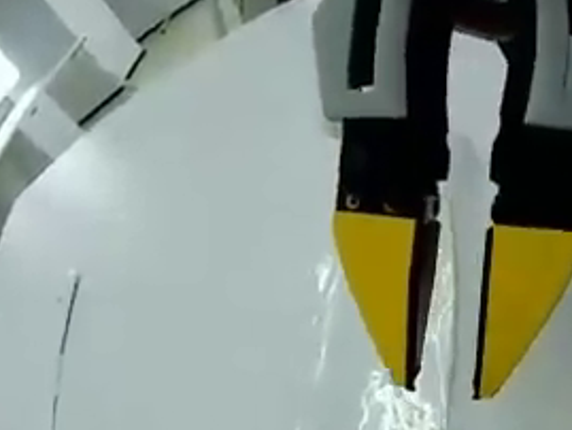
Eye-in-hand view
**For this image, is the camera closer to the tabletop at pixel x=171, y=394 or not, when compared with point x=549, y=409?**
no

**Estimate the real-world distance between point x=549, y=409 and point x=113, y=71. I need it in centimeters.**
402.9 centimeters

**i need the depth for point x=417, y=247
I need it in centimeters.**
10.5 centimeters

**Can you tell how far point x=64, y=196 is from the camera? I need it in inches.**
32.4 inches

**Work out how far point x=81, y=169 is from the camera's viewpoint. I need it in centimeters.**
85.0 centimeters

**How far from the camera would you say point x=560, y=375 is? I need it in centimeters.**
19.6 centimeters

